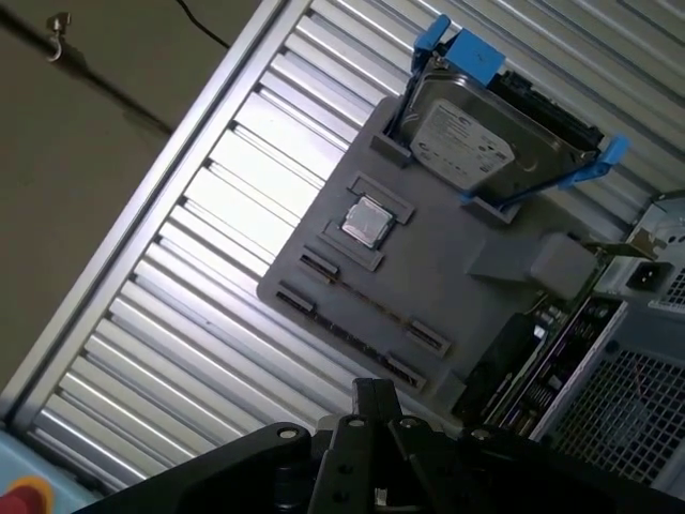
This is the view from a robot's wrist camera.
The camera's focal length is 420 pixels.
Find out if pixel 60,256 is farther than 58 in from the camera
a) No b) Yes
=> a
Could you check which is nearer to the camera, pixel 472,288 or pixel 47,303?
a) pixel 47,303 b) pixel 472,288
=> b
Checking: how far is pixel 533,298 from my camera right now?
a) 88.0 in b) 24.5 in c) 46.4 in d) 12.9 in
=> d
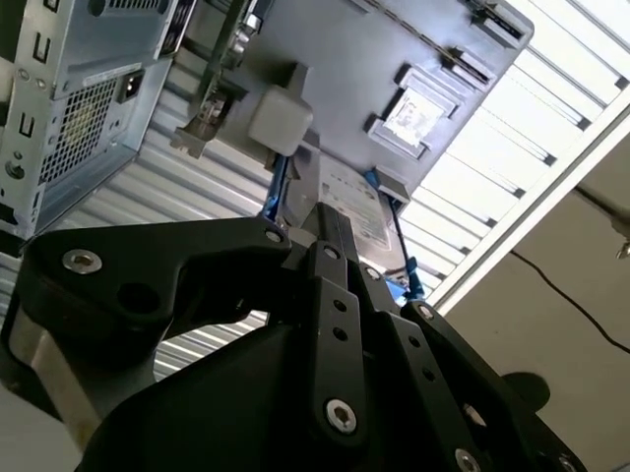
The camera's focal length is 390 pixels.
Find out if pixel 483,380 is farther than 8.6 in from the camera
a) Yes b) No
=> b
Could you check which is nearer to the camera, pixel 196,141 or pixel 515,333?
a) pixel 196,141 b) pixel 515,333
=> a
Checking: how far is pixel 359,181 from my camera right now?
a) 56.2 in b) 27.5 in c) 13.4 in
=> c
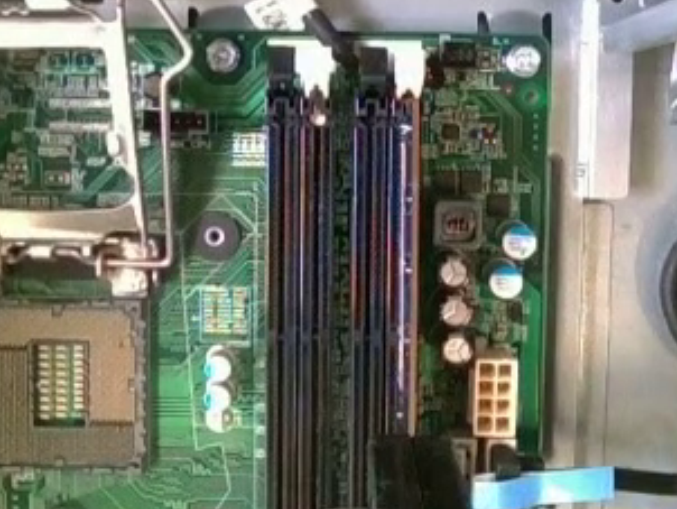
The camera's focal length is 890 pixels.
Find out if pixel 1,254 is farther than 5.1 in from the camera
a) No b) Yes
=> b
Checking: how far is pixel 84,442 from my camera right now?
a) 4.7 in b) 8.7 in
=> b
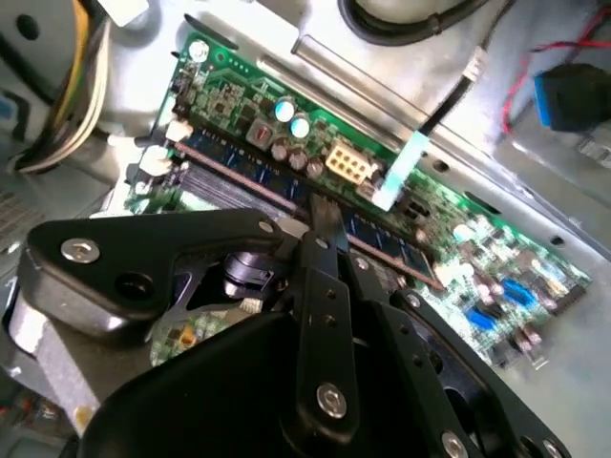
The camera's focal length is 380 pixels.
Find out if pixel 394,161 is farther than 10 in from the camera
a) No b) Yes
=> a
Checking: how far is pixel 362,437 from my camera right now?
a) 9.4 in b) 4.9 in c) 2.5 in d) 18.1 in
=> c
